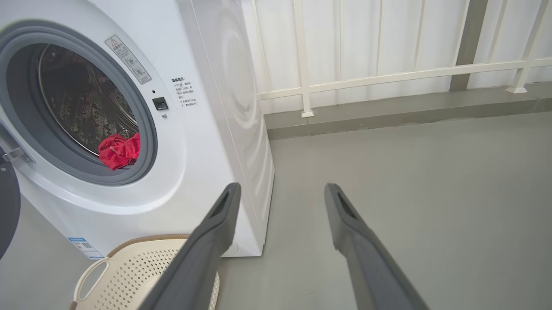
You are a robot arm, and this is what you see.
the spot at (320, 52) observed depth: 120.2 cm.
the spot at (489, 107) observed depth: 105.3 cm.
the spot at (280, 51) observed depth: 121.3 cm.
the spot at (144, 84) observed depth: 37.2 cm.
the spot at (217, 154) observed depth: 42.0 cm.
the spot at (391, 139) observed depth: 106.4 cm.
